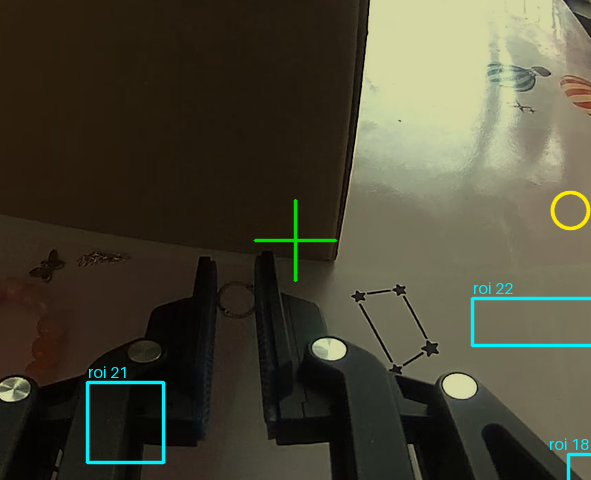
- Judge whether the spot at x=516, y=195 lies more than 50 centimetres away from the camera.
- No
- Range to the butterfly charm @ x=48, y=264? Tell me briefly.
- Looks like 15.6 centimetres.
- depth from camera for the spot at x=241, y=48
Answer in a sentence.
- I'd estimate 9.5 centimetres.
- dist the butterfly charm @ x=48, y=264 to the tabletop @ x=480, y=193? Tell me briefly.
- Estimated: 19.3 centimetres.
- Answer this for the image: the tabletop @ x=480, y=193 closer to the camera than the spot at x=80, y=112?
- No
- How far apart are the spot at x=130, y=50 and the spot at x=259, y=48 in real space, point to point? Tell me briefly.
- Around 3.4 centimetres, point to point.
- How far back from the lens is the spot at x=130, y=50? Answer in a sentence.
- It's roughly 9.6 centimetres from the lens.
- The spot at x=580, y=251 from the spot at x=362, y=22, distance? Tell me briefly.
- 14.7 centimetres
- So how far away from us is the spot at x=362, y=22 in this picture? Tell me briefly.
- Somewhere near 8.9 centimetres.
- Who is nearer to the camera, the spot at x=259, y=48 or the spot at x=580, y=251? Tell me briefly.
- the spot at x=259, y=48
